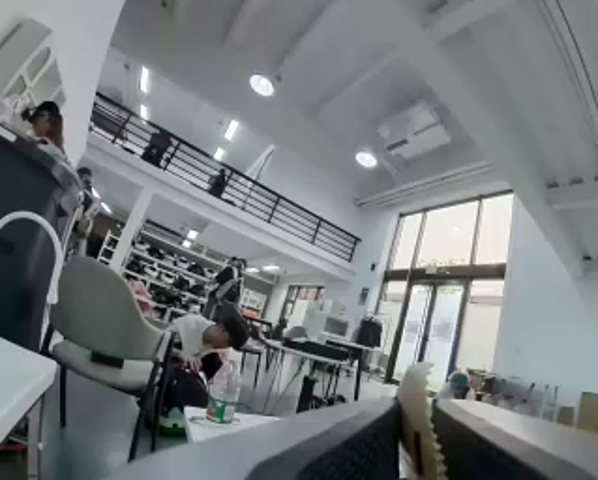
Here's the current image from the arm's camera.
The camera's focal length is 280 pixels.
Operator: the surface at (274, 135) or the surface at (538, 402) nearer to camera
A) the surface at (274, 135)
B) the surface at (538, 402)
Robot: B
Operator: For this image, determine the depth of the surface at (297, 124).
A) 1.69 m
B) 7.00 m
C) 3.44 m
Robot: B
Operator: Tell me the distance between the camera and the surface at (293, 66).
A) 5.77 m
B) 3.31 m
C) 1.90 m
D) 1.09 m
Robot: A
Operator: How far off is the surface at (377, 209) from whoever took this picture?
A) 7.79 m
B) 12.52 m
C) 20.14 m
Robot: A
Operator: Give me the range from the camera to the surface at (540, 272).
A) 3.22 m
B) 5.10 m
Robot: A
